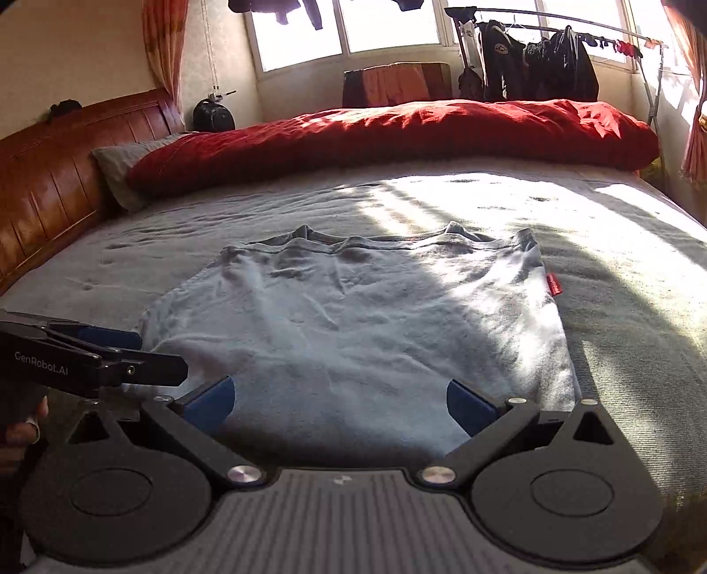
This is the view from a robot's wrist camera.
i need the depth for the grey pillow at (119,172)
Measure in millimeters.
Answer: around 1068 mm
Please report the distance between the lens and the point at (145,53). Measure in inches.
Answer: around 46.7 in
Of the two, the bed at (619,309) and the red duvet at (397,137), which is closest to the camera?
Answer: the bed
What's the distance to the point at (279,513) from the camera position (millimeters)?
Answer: around 46 mm
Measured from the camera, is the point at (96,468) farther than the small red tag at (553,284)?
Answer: no
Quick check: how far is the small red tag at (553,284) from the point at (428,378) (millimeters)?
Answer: around 138 mm
